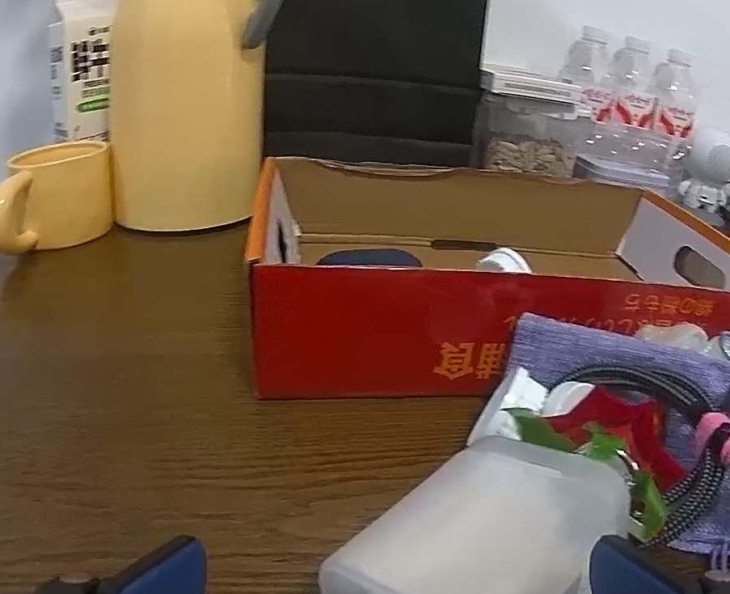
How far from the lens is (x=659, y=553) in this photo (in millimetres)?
202

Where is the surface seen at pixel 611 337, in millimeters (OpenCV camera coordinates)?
(112, 16, 258)

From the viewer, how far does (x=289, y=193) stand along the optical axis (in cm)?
47.3

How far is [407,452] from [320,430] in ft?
0.137

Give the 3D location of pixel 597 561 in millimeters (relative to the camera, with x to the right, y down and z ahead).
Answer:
(53, 59, 121)

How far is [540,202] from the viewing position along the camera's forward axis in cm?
49.6

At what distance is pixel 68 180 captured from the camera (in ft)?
1.491

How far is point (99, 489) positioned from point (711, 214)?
823 mm

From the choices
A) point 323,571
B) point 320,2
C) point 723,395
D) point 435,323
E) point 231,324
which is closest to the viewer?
point 323,571

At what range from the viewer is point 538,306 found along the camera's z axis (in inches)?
10.96

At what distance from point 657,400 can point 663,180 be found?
50.3 centimetres

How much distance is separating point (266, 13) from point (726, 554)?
1.541 feet

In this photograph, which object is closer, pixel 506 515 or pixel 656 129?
pixel 506 515

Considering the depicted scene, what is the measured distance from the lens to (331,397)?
29.2 centimetres

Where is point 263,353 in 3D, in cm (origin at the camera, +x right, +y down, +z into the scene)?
(-4.7, 2.5, 27.6)

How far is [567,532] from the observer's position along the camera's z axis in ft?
0.516

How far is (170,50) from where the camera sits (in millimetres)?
443

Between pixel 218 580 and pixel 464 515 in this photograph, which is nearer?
pixel 464 515

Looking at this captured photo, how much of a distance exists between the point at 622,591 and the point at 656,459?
0.089 meters

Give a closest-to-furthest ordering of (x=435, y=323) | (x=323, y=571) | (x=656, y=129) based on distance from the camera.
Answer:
(x=323, y=571) < (x=435, y=323) < (x=656, y=129)

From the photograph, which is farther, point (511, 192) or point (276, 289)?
point (511, 192)

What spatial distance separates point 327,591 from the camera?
156 millimetres

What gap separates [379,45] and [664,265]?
1.170 feet
